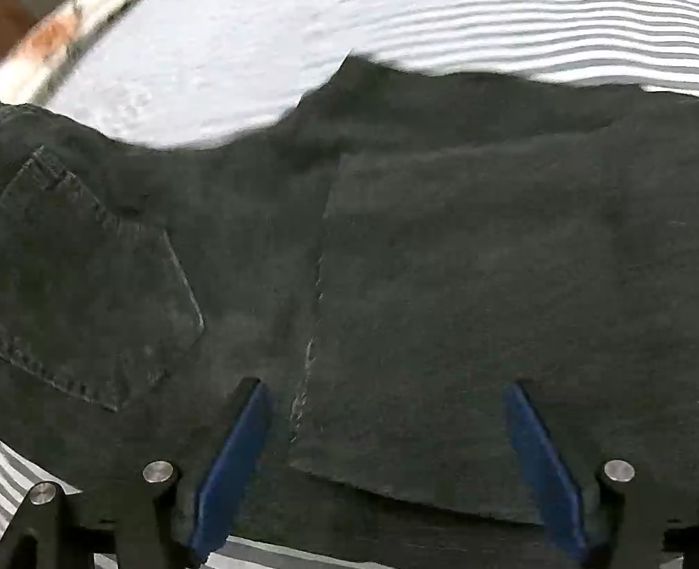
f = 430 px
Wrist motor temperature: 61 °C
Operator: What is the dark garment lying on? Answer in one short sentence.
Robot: The dark garment is lying on a grey and white striped fabric surface.
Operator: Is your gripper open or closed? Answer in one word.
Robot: Open
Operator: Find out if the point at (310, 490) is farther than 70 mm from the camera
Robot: Yes.
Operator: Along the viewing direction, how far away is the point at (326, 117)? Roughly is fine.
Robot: Approx. 242 mm.
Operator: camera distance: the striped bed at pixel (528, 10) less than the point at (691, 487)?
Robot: No.
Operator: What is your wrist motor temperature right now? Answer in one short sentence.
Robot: My wrist motor temperature is 61 °C.
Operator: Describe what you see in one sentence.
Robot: Two blue-padded gripper fingers are held over a dark garment with a stitched pocket, spread out on grey and white striped fabric.
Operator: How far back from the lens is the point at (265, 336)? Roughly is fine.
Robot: Approx. 184 mm.
